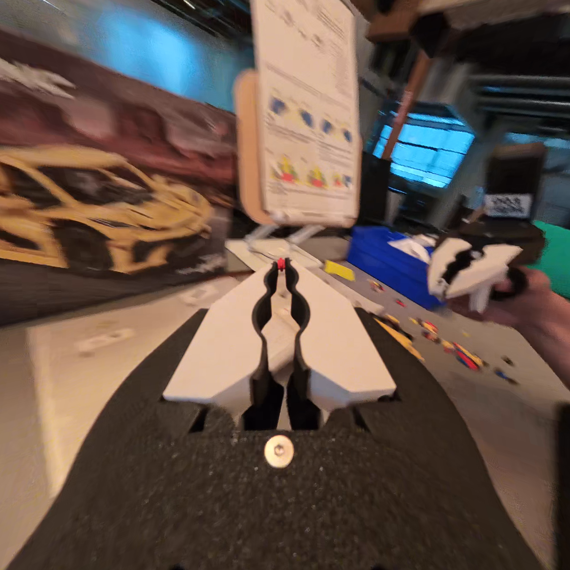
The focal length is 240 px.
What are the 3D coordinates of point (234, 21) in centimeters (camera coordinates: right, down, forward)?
(-74.2, -383.8, 348.7)

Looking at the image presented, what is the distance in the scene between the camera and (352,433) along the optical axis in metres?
0.053

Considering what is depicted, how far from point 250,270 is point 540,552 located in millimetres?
507

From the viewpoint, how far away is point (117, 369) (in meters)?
0.251

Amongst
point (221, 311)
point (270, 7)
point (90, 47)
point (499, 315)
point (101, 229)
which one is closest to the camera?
point (221, 311)

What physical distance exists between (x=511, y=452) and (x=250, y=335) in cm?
40.6

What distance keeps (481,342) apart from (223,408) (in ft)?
2.075

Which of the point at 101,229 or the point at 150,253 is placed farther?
the point at 150,253

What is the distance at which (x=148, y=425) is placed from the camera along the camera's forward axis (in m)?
0.058

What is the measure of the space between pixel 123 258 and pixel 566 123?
289.17 inches

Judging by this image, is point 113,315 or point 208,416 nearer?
point 208,416

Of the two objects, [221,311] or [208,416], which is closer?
[208,416]

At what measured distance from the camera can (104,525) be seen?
0.040m

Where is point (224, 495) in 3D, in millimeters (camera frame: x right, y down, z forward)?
(-11, 38, 44)

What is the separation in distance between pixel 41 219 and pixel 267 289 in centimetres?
28.5

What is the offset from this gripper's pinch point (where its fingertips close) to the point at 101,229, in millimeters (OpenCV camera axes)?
(-221, -52, 135)

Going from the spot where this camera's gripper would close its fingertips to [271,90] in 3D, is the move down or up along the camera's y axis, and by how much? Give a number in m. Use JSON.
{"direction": "up", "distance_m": 0.315}

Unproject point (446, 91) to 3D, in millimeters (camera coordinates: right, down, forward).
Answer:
(3021, -3628, 4485)

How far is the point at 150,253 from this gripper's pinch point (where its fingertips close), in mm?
278

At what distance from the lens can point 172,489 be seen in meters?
0.044

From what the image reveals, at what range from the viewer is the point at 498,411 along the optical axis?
35.0 centimetres

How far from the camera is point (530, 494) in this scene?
25.6 centimetres

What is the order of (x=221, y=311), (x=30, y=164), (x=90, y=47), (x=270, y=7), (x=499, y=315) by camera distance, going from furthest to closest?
1. (x=90, y=47)
2. (x=270, y=7)
3. (x=499, y=315)
4. (x=30, y=164)
5. (x=221, y=311)

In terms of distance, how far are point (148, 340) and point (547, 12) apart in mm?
1087

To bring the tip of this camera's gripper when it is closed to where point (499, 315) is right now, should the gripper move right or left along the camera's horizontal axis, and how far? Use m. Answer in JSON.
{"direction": "right", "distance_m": 0.276}

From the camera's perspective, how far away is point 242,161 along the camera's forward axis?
39.2 cm

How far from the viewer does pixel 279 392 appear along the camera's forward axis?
0.922ft
